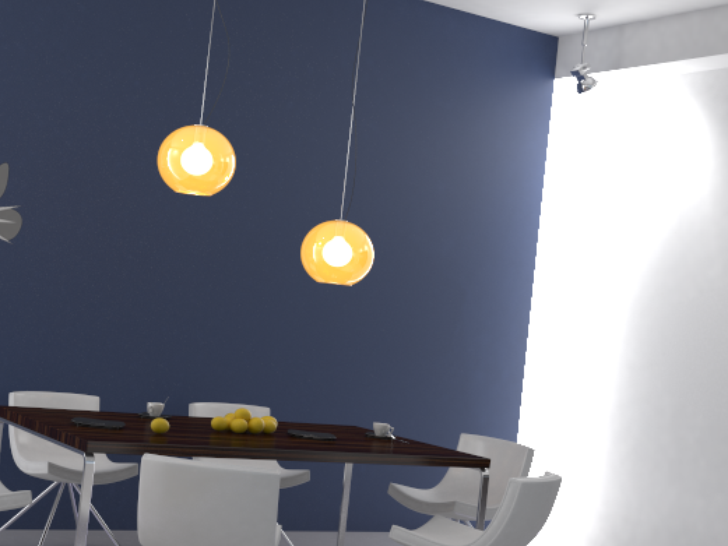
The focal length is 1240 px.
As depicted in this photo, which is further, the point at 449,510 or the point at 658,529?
the point at 658,529

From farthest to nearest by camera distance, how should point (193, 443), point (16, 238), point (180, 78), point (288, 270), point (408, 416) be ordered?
point (408, 416) > point (288, 270) > point (180, 78) > point (16, 238) > point (193, 443)

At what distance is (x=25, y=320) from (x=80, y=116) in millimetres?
1186

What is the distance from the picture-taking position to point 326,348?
7.86 m

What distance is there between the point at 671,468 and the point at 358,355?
2.10 m

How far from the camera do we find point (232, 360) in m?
7.47

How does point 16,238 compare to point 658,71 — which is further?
point 658,71

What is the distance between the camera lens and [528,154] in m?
8.78

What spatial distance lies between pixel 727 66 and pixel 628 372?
207 cm

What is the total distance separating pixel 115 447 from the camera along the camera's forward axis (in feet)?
15.8

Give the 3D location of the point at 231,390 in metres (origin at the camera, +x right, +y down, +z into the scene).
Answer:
(-0.81, 0.71, 7.47)

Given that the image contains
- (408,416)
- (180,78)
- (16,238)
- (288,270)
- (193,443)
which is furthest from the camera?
(408,416)

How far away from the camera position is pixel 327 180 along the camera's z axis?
7.83 metres

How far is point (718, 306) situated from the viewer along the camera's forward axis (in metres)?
7.90

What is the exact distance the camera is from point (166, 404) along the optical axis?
7230 millimetres

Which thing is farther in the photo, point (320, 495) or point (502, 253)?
point (502, 253)

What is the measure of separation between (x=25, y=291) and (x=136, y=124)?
1.16 m

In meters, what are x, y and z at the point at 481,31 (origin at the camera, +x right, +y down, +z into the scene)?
(0.79, -1.64, 8.50)

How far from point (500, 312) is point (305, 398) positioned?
1.67 meters

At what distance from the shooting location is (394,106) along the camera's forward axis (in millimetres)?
8106

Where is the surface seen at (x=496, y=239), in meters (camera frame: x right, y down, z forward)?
(0.90, -0.23, 8.63)

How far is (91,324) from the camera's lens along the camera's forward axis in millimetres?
6941

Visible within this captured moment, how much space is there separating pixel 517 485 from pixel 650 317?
357 cm
